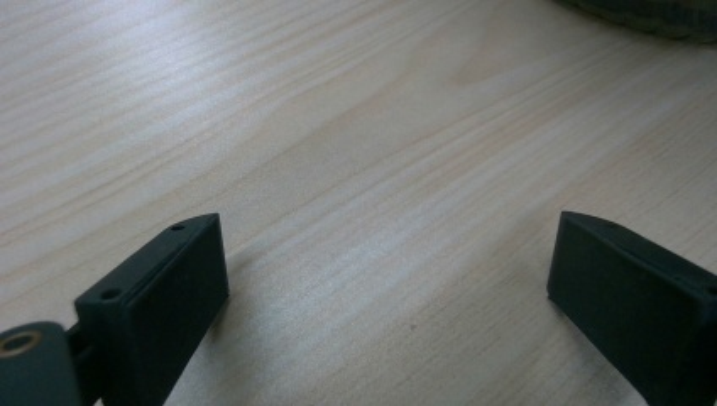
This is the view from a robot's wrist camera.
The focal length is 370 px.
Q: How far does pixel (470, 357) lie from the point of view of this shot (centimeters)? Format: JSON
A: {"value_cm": 9.7}
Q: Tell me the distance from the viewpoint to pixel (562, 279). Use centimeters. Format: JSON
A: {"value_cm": 8.4}
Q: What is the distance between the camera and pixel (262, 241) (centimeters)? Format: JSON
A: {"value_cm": 11.2}
